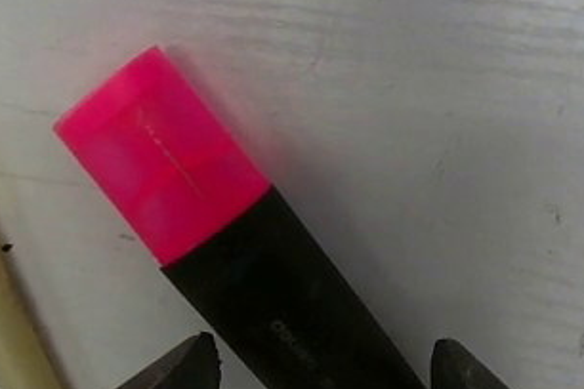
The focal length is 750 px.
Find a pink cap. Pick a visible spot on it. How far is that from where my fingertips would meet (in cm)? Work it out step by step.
Where the fingertips would meet: pixel (321, 357), depth ≈ 14.9 cm
Pink cap: pixel (155, 149), depth ≈ 13.1 cm
Ahead = object depth - fingertip depth = 13.1 - 14.9 = -1.8 cm
Right of the fingertips ≈ -2.9 cm
Down from the fingertips ≈ -3.8 cm
Distance = √(ahead² + right² + down²) = √((-1.8)² + (-2.9)² + (-3.8)²) = 5.1 cm
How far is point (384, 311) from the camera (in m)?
0.156
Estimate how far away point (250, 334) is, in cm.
14.3
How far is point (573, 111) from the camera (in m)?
0.139
